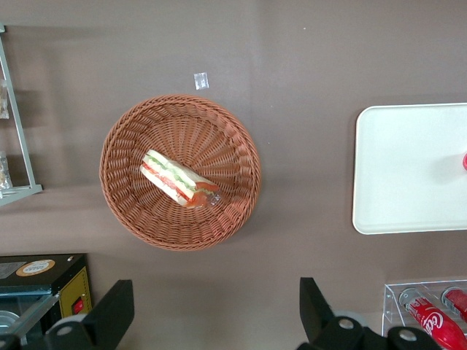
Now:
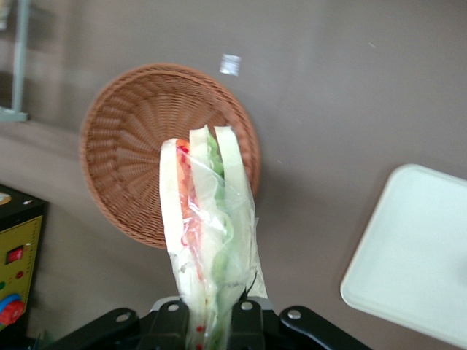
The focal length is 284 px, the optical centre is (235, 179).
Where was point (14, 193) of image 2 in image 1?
[55, 256]
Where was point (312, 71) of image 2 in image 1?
[267, 63]
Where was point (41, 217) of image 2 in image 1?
[85, 268]
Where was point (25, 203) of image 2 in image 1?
[68, 260]
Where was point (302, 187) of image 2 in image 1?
[293, 155]
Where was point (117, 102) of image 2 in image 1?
[120, 144]
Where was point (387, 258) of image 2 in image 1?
[378, 185]
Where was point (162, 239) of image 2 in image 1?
[199, 241]
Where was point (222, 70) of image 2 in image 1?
[196, 87]
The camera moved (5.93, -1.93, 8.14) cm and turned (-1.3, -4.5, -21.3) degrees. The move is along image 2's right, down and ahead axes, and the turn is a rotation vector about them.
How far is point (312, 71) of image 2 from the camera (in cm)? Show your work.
In image 1: (267, 63)
Lens distortion: small
With the camera's turn undone = (267, 63) rotated by (1.3, 4.5, 21.3) degrees = (332, 78)
Parallax in x = 332 - 312 = 20 px
Pixels from centre = 332 - 235 = 97 px
Depth = (focal length * move right - pixels from centre * move ahead) / parallax = (284 * 5.93 - 97 * 8.14) / 20 = (1684.12 - 789.58) / 20 = 894.54 / 20 = 44.7 cm
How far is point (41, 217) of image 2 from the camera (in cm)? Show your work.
In image 1: (85, 268)
Lens distortion: small
With the camera's turn undone = (85, 268) rotated by (1.3, 4.5, 21.3) degrees = (93, 204)
Parallax in x = 93 - 41 = 52 px
Pixels from centre = 93 - 235 = -142 px
Depth = (focal length * move right - pixels from centre * move ahead) / parallax = (284 * 5.93 - (-142) * 8.14) / 52 = (1684.12 - (-1155.88)) / 52 = 2840 / 52 = 54.6 cm
